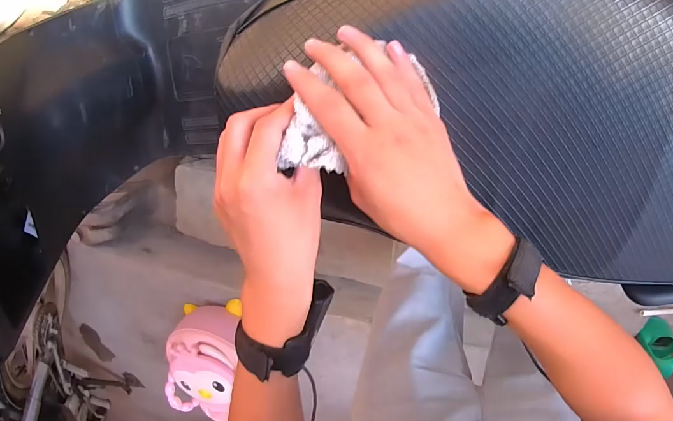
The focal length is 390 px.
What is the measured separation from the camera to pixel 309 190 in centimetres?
26.8

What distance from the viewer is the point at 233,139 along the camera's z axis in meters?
0.253

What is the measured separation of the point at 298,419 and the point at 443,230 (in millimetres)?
197

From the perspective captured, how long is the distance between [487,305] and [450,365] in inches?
13.45

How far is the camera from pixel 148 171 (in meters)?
1.183

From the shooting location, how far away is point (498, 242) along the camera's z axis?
24.1 cm

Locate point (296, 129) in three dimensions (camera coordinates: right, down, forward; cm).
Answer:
(-2.7, -5.3, 25.2)

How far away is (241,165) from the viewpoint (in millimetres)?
244

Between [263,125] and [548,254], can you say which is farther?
[548,254]

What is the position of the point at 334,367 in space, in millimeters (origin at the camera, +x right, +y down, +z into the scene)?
(-17, 474, 1138)

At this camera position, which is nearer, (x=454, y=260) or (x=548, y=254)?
(x=454, y=260)

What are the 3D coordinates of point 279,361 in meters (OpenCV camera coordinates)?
(-0.045, 0.108, 0.271)

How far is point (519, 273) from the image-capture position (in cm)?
22.1

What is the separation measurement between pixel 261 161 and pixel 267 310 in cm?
10.3

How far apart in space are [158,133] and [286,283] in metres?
0.684

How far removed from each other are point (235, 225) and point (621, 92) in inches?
11.76

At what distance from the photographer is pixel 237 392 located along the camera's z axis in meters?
0.291

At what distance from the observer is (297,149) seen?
25.2 cm

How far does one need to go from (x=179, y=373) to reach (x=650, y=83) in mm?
1194

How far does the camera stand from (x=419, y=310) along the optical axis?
0.628m
